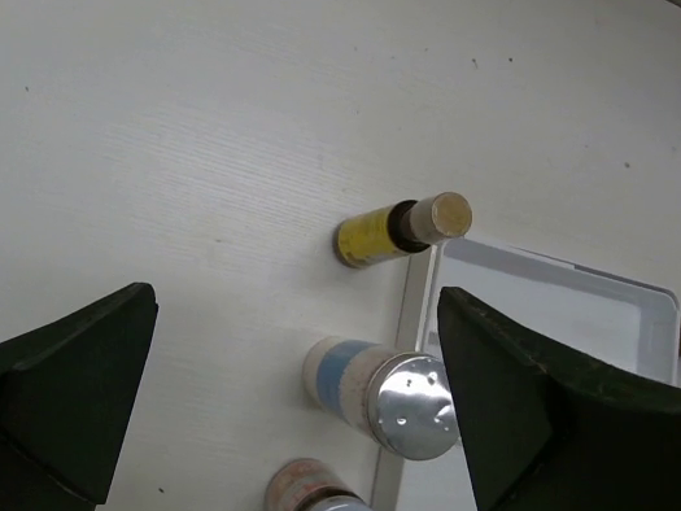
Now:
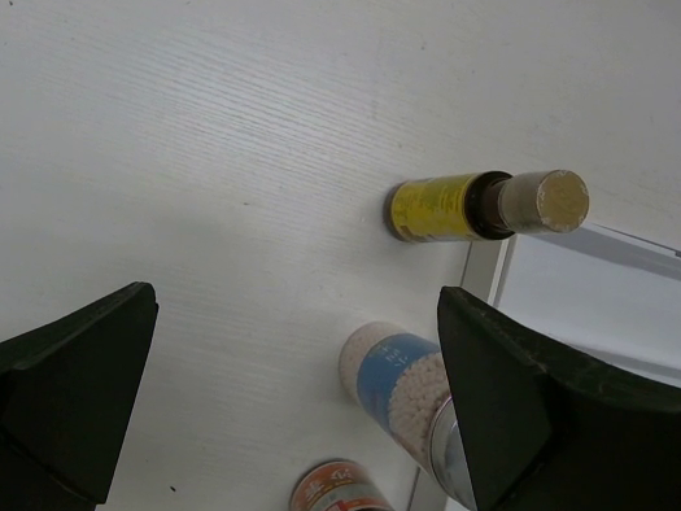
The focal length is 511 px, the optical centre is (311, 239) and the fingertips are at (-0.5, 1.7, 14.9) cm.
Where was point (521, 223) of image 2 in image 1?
[425, 234]
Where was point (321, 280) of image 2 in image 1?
[283, 302]
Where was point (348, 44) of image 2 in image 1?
[296, 111]
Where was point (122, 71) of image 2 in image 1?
[114, 138]
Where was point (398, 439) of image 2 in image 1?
[350, 421]
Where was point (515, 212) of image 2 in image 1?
[420, 226]
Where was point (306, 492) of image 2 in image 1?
[278, 485]
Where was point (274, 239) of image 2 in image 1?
[242, 269]
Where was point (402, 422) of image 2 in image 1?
[348, 399]
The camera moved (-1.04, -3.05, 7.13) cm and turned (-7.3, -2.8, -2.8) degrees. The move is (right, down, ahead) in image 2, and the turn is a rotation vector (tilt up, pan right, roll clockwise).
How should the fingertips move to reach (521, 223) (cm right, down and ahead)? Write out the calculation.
In image 1: (425, 234)
Lens distortion: small
With the camera's turn undone = (425, 234) rotated by (7.3, 2.8, 2.8) degrees = (454, 174)
Shift in x = 454 - 521 = -67 px
Pixels from centre = 454 - 311 = 143 px
Depth = (focal length * move right - pixels from centre * move ahead) / shift = (511 * (-1.04) - 143 * 7.13) / (-67) = (-531.44 - 1019.59) / (-67) = -1551.03 / (-67) = 23.1 cm
Right of the camera = (x - centre x) * depth / focal length = (521 - 311) * 23.1 / 511 = 9.5 cm
Down from the camera = (y - centre y) * depth / focal length = (223 - 239) * 23.1 / 511 = -0.7 cm
Offset = (right, down, depth) - fingertips = (9.5, -0.7, 23.1) - (-0.5, 1.7, 14.9) = (10.0, -2.4, 8.2) cm
Between the fingers? no
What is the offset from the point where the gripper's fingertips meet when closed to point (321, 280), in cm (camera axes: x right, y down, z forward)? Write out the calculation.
In image 1: (283, 302)
Lens distortion: small
With the camera's turn undone = (283, 302) rotated by (7.3, 2.8, 2.8) degrees = (307, 236)
Shift in y = 236 - 280 = -44 px
Pixels from centre = 236 - 239 = -3 px
Depth = (focal length * move down - pixels from centre * move ahead) / shift = (511 * (-3.05) - (-3) * 7.13) / (-44) = (-1558.55 - (-21.39)) / (-44) = -1537.16 / (-44) = 34.9 cm
Right of the camera = (x - centre x) * depth / focal length = (321 - 311) * 34.9 / 511 = 0.7 cm
Down from the camera = (y - centre y) * depth / focal length = (280 - 239) * 34.9 / 511 = 2.8 cm
Offset = (right, down, depth) - fingertips = (0.7, 2.8, 34.9) - (-0.5, 1.7, 14.9) = (1.2, 1.1, 20.0) cm
Between the fingers? no
